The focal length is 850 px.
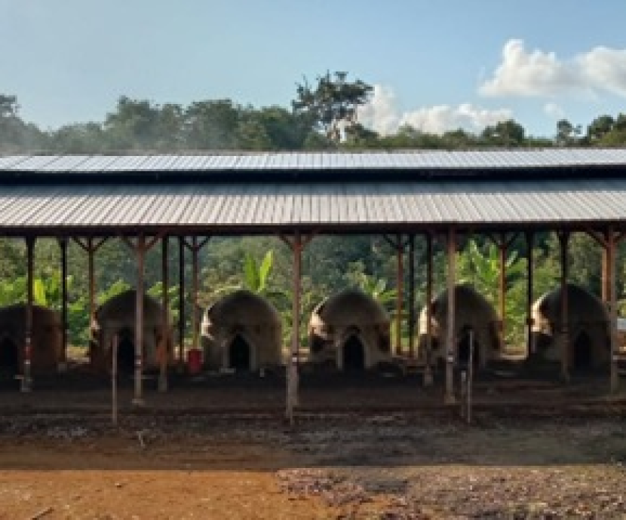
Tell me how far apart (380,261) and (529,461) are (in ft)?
114

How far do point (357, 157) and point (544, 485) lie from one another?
13.2m

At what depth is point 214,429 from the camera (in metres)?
18.2

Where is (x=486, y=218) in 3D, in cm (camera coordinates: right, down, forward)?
(387, -92, 1902)

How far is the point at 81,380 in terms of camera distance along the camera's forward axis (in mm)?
23297

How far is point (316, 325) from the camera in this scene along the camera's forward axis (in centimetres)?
2500

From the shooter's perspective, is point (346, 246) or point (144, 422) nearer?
point (144, 422)

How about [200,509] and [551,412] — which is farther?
[551,412]

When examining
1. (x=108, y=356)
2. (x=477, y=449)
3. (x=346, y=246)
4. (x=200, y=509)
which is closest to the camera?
(x=200, y=509)

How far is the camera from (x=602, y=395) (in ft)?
65.8

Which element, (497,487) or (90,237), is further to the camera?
(90,237)

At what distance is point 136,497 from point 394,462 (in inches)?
186

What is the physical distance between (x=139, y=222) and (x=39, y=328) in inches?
303

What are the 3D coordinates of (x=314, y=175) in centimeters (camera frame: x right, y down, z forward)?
(3, -229, 2327)

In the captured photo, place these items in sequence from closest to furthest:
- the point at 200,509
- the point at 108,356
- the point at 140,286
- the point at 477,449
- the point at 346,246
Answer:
the point at 200,509, the point at 477,449, the point at 140,286, the point at 108,356, the point at 346,246

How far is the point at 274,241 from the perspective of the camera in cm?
5156

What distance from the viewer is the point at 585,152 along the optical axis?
25281mm

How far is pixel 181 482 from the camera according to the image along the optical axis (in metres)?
14.6

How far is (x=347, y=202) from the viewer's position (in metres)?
20.7

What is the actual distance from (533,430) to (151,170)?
1196 cm

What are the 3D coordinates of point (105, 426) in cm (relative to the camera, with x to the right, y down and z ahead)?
(-446, 358, 1838)

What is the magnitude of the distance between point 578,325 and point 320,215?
9.38 meters

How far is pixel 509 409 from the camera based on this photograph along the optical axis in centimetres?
1914
